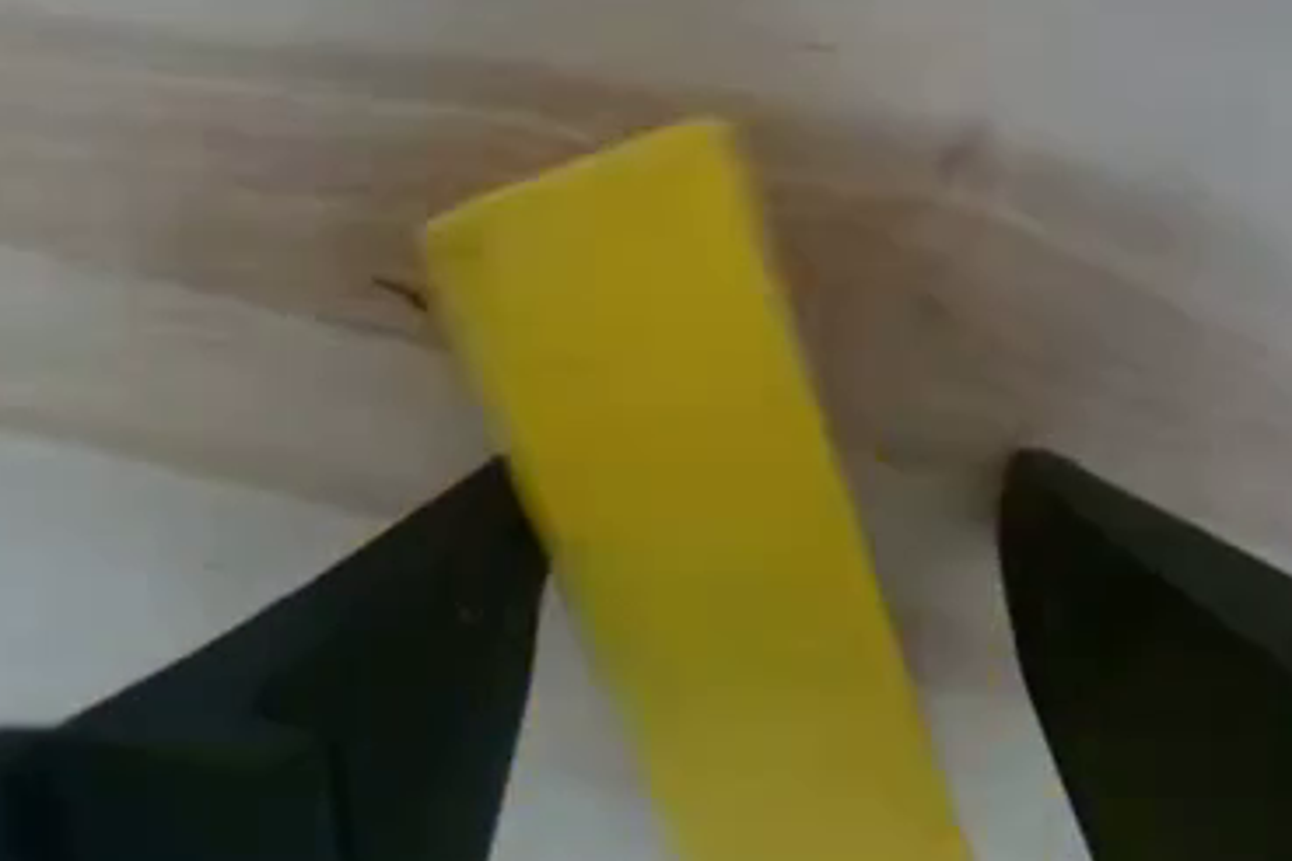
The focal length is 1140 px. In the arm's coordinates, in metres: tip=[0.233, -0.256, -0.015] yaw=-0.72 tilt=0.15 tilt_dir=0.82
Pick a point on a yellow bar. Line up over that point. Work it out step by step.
Yellow bar: pixel (688, 551)
Where the gripper would land: (774, 508)
Error right in the picture ≈ -0.008 m
Error up in the picture ≈ 0.003 m
Picture right, in the arm's axes = (cos(yaw), sin(yaw)) = (cos(-0.72), sin(-0.72)) = (0.752, -0.659)
Picture up, in the arm's axes = (-sin(yaw), cos(yaw)) = (0.659, 0.752)
Move = error right * picture right + error up * picture up = -0.008 * (0.752, -0.659) + 0.003 * (0.659, 0.752) = (-0.004, 0.008) m
New position = tip + move = (0.233, -0.256) + (-0.004, 0.008) = (0.229, -0.248) m
Distance to move = sqrt((-0.004)^2 + 0.008^2) = 0.009 m
Already lined up (within 0.02 m)? 0.009 < 0.02, so yes
